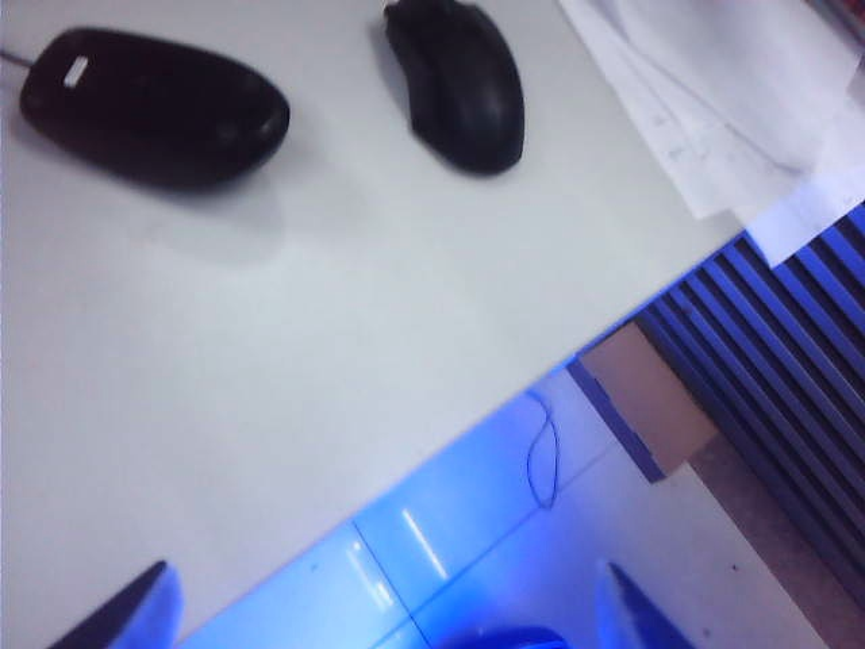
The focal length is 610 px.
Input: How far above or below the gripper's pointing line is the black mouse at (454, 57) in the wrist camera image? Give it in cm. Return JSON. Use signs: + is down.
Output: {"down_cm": -4.6}
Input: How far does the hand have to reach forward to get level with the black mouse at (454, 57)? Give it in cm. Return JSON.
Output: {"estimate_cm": 28.3}
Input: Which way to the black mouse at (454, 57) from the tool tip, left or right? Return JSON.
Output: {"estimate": "right"}
